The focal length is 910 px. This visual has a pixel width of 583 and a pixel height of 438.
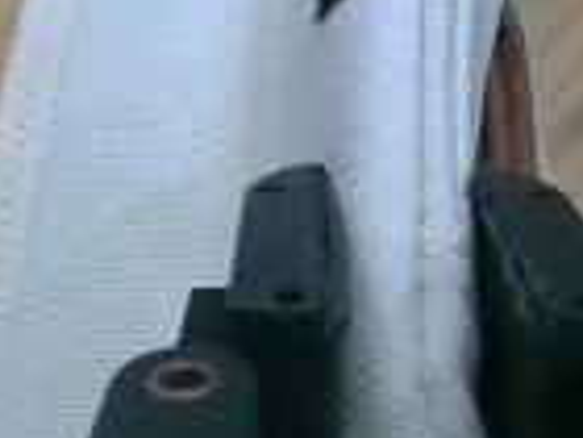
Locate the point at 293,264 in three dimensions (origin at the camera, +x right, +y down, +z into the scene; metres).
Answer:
(0.000, 0.005, 0.089)

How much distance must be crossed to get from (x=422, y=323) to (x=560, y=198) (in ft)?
0.073

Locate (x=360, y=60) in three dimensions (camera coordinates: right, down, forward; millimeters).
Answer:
(9, -21, 122)

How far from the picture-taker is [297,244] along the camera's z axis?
9.3 cm

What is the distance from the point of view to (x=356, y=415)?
0.095 m

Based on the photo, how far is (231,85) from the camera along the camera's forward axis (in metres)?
0.200

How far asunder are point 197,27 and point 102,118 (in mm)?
31

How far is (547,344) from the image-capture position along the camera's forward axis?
0.080m

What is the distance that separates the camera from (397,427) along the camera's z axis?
9.2 centimetres

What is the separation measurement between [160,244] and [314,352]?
0.104 m

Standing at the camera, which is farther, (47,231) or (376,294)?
(47,231)

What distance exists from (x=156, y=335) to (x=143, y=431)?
106 mm

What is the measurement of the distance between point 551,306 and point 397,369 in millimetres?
21

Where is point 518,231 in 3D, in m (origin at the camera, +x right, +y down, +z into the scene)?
(0.024, 0.001, 0.094)

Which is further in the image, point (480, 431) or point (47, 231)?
point (47, 231)

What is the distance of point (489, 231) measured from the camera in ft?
0.323

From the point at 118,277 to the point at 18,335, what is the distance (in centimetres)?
2.2

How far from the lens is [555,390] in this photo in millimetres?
80

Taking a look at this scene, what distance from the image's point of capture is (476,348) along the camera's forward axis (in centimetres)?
9.8

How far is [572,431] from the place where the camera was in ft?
0.266
